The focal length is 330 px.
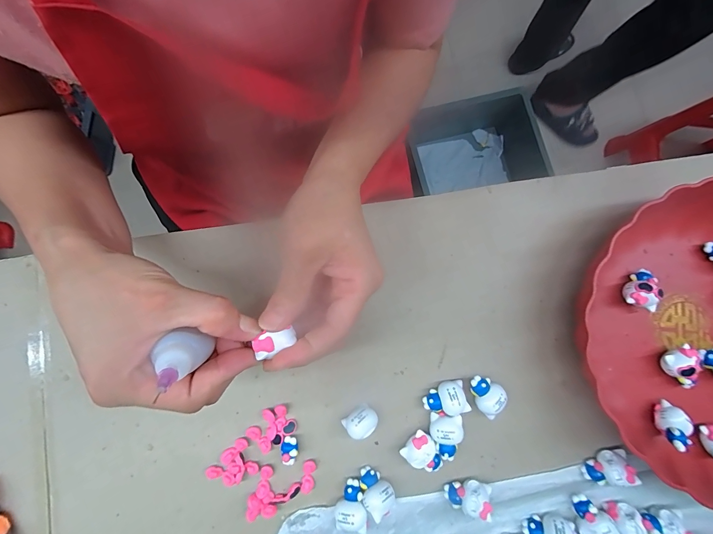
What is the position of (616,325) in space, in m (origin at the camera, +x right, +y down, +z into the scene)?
(0.233, 0.052, 0.294)

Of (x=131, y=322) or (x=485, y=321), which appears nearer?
(x=131, y=322)

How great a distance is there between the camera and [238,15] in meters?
0.176

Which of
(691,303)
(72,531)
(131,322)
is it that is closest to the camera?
(131,322)

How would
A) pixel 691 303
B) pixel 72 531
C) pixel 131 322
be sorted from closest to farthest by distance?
pixel 131 322 < pixel 72 531 < pixel 691 303

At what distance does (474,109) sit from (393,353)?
3.252ft

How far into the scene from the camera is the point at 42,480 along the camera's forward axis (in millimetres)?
263

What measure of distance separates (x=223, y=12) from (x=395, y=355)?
260 millimetres

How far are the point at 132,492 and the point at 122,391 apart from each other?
17.0 cm

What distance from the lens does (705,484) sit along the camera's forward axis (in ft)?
0.813

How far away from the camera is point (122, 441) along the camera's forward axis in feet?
0.883

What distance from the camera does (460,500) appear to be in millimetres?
258

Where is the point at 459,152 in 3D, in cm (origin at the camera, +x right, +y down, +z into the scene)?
(33.9, -37.4, 107.4)

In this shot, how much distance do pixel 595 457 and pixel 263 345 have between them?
0.952 ft

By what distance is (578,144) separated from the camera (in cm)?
107.4

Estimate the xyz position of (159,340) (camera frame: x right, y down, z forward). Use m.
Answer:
(-0.103, 0.039, 0.172)

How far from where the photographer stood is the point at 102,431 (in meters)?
0.268

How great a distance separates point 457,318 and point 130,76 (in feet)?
0.934

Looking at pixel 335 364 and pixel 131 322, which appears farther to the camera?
pixel 335 364

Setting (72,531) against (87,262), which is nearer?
(87,262)

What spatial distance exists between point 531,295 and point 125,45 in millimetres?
335

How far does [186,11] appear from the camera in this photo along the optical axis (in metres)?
0.169

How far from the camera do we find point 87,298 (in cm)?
16.4
